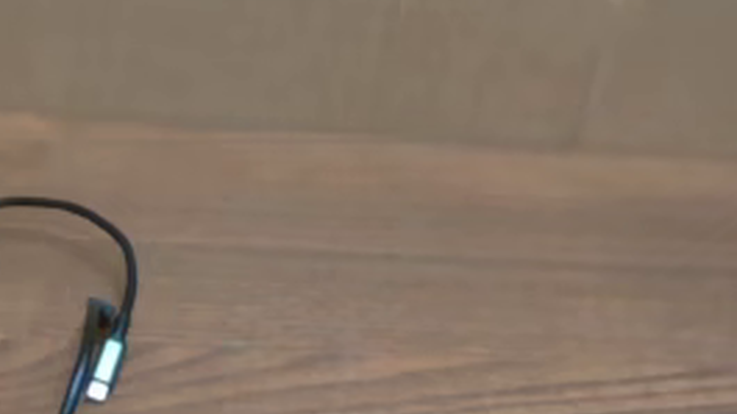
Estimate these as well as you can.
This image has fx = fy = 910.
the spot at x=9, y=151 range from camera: 53.0 centimeters
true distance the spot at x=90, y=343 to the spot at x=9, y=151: 21.7 centimeters
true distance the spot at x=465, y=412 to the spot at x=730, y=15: 40.0 centimeters
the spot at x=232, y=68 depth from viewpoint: 60.2 centimeters
